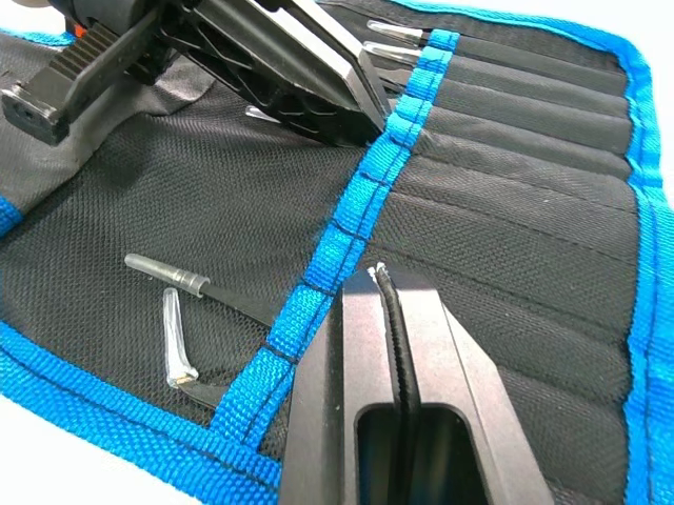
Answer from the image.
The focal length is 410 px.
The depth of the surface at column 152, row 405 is 3.7 inches.
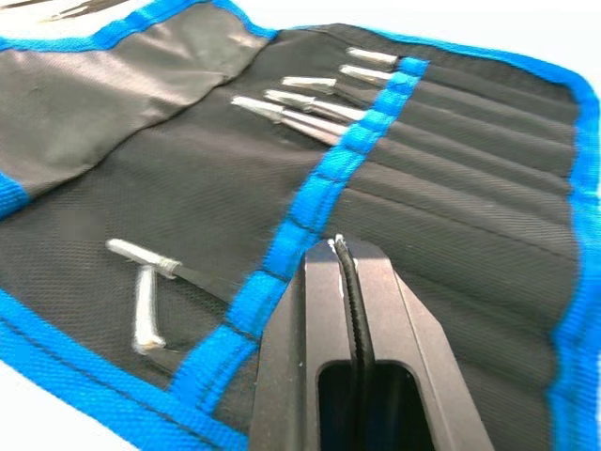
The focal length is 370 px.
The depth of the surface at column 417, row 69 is 6.6 inches.
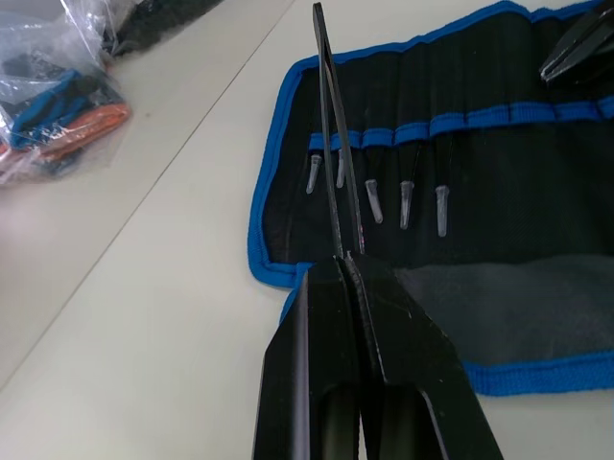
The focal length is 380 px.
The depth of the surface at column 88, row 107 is 12.2 inches.
